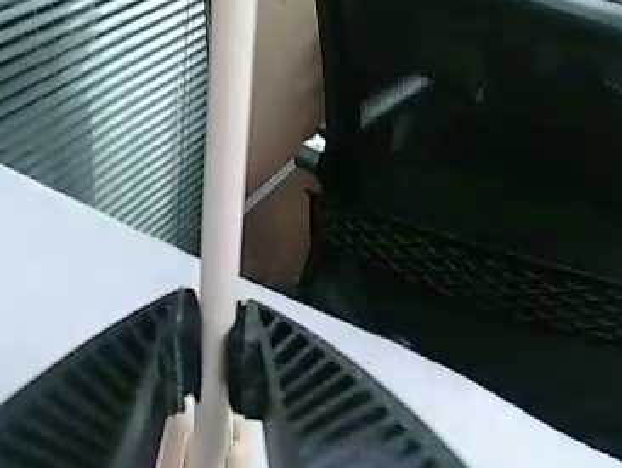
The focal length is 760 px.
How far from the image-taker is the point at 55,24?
0.963 m

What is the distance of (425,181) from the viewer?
721 millimetres

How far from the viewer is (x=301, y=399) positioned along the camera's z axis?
4.07 inches

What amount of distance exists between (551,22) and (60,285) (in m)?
0.339

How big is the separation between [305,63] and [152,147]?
1.021 feet

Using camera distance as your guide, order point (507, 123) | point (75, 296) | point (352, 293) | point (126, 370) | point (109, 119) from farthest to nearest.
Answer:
point (109, 119), point (352, 293), point (507, 123), point (75, 296), point (126, 370)

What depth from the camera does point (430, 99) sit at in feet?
2.139

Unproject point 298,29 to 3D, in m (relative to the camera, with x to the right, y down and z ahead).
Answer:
(-0.021, -0.344, 1.275)

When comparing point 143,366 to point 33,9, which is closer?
point 143,366

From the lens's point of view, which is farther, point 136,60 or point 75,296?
point 136,60

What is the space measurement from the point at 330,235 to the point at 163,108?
54.4cm

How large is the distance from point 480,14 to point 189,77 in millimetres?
775

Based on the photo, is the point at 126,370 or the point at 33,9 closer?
the point at 126,370

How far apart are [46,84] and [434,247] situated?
569mm

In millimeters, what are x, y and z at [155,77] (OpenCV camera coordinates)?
(-242, -244, 1170)

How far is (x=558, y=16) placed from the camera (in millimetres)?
459

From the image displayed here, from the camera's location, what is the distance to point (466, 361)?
79.1 cm

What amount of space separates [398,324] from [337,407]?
27.99 inches

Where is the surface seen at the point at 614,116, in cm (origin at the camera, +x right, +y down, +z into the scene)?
(21.2, -8.3, 55.5)

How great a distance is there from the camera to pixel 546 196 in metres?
0.664

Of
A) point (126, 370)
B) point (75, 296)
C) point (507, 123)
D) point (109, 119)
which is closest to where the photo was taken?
point (126, 370)

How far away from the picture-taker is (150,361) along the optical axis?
0.109 metres

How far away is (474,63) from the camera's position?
0.589 m
